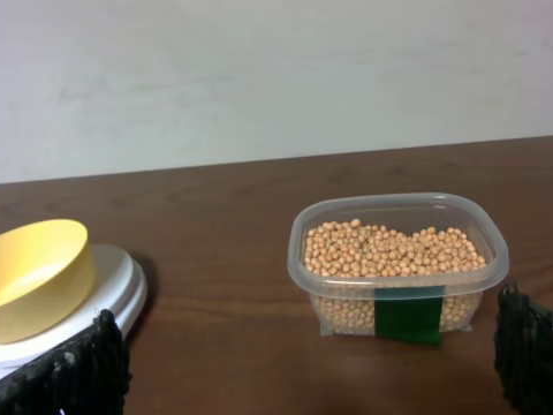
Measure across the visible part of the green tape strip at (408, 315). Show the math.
Physical size ≈ 4.6 cm
Opposite edges: (375, 315), (439, 315)
Apparent size = 439 - 375 = 64 px
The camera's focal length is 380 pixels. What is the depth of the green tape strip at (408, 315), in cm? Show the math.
Depth = focal length × physical size / apparent size = 380 × 4.6 / 64 = 27.3 cm
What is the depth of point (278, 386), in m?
0.271
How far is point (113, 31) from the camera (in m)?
0.539
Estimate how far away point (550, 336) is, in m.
0.073
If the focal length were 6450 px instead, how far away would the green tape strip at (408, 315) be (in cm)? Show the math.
Depth = focal length × physical size / apparent size = 6450 × 4.6 / 64 = 463.6 cm
